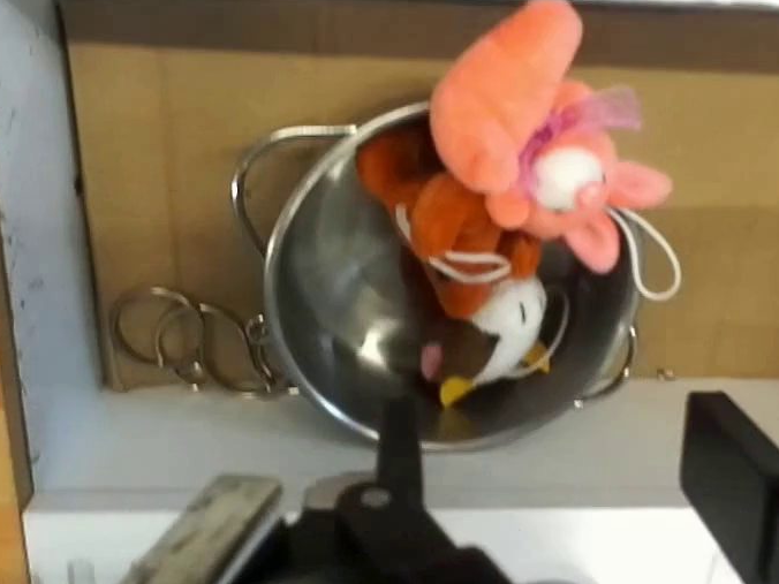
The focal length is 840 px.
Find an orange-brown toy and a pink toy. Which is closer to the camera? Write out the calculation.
Orange-brown toy: at (475, 253), depth: about 27.1 cm
Pink toy: at (521, 121), depth: about 23.8 cm
Depths: 23.8 < 27.1
Closer to the camera: pink toy
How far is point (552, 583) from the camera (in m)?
0.266
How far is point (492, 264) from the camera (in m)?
0.275
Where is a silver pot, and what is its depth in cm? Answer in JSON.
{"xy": [341, 313], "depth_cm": 29.2}
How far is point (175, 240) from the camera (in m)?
0.305
